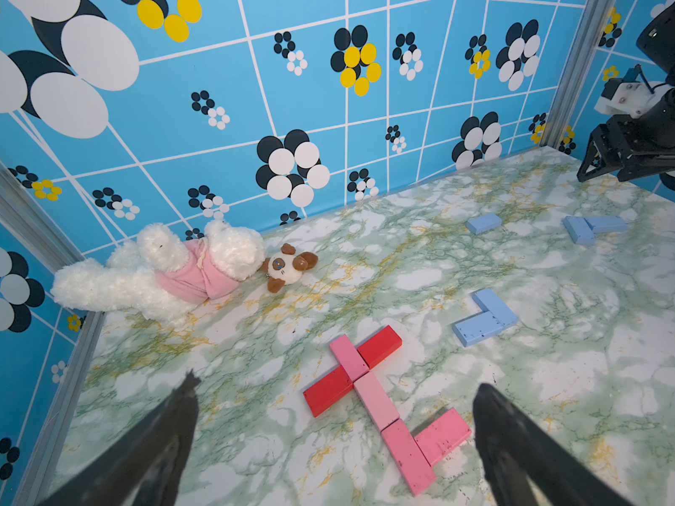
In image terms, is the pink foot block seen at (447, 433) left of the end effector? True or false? false
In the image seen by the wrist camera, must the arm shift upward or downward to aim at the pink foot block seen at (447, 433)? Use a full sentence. To point right at the pink foot block seen at (447, 433), the image-frame shift for the gripper is down.
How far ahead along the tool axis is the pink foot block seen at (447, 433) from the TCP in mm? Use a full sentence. Along the gripper's pointing direction, the pink foot block seen at (447, 433) lies ahead of the fingertips by 132 mm.
